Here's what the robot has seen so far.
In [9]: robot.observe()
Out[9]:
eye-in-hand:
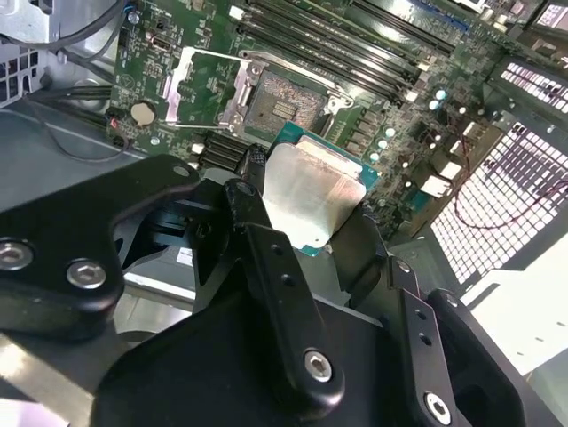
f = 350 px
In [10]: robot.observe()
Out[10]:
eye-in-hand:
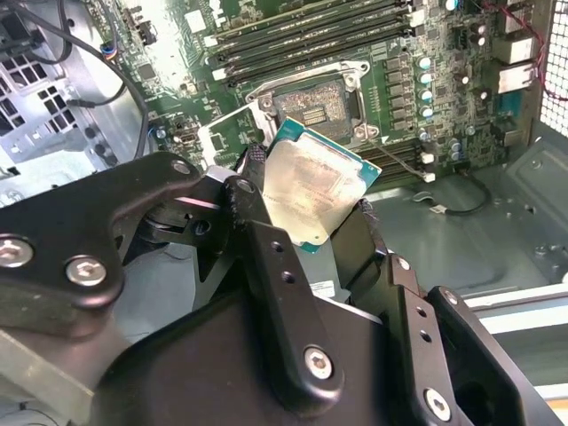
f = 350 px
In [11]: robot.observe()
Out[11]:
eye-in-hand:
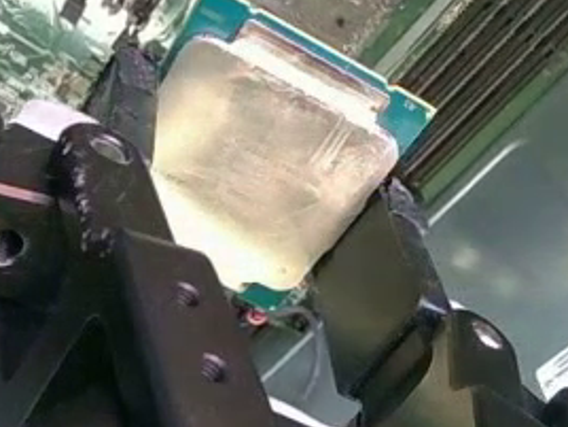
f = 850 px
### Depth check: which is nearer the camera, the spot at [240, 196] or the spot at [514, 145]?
The spot at [240, 196]

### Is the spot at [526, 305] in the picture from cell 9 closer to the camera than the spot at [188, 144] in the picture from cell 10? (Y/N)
N

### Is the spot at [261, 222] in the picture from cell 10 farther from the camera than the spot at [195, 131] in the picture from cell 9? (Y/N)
N

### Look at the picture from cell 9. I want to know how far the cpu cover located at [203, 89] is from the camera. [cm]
29.7 centimeters

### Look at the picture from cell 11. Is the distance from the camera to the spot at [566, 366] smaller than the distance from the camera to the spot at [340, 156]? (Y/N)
N

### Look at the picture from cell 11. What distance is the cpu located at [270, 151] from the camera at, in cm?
14.3 centimeters

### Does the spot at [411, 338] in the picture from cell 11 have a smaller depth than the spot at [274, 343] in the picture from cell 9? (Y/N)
N

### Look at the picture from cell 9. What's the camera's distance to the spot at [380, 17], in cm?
25.9 centimeters

